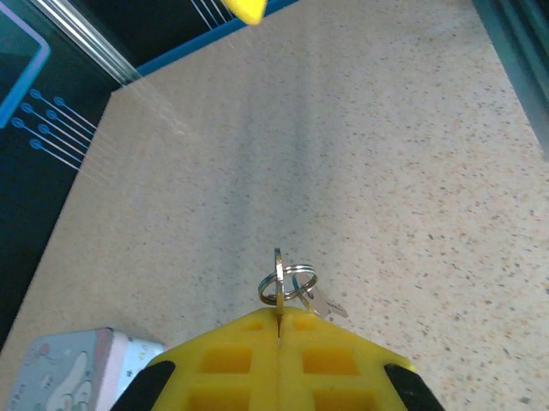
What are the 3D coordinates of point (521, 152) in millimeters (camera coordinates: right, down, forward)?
(210, -44, 280)

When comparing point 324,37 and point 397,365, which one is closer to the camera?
point 397,365

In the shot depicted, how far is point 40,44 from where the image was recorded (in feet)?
2.121

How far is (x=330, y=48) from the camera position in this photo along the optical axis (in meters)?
0.471

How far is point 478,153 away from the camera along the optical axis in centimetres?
29.8

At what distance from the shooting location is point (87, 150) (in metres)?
0.691

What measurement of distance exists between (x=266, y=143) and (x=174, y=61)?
0.416 metres

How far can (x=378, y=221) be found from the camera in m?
0.312

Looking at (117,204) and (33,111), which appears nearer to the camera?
(117,204)

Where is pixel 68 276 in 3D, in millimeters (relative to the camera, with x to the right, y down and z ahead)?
(-316, 109, 507)

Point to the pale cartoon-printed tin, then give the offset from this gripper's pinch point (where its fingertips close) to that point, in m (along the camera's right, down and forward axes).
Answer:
(64, 377), offset (-0.192, 0.123, 0.207)

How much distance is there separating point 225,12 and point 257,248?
0.543 m

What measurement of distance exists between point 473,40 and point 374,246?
0.845 feet

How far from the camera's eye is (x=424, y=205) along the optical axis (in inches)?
11.78

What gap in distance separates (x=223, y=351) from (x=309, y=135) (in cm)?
36.1

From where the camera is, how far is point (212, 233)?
40.6 cm

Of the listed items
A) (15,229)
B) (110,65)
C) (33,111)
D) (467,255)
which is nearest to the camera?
(467,255)

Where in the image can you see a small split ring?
[292,281]

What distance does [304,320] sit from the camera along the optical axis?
3.24 inches
